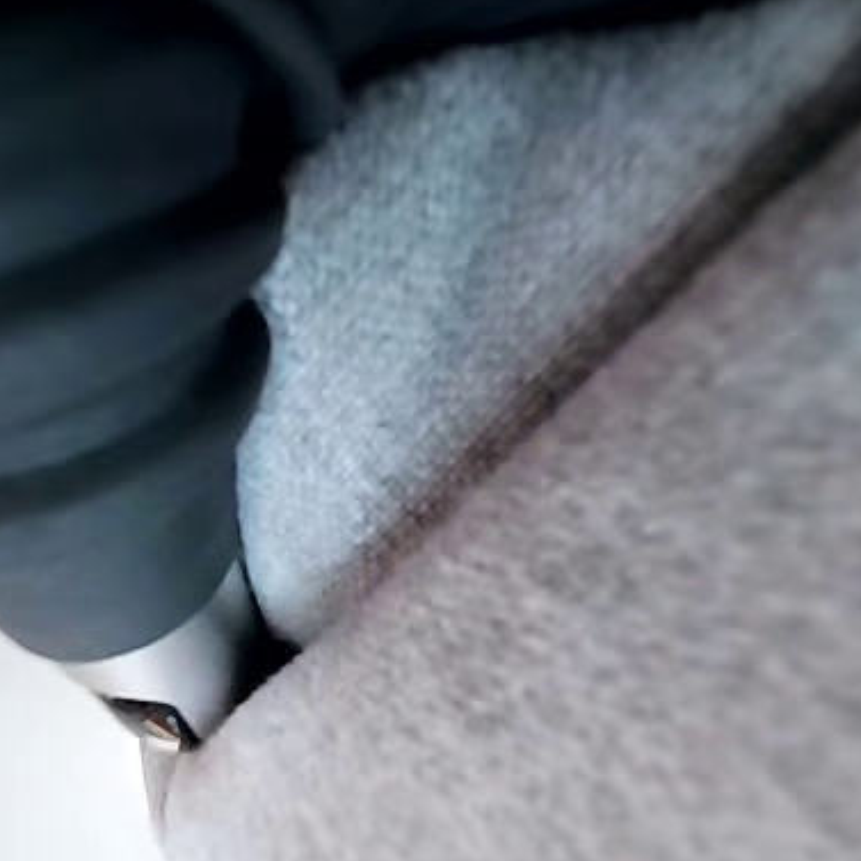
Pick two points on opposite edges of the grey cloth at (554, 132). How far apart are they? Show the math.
True size: about 2.6 cm
Edge pixels: (475, 50), (689, 273)
Apparent size = sqrt((689 - 475)^2 + (273 - 50)^2) = 309 px
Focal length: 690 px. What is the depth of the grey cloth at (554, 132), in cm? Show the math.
Depth = focal length * true size / apparent size = 690 * 2.6 / 309 = 5.8 cm
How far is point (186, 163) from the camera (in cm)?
4.9
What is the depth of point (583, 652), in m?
0.06
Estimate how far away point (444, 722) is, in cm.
6.6
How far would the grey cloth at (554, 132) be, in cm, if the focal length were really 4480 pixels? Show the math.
Depth = focal length * true size / apparent size = 4480 * 2.6 / 309 = 37.7 cm
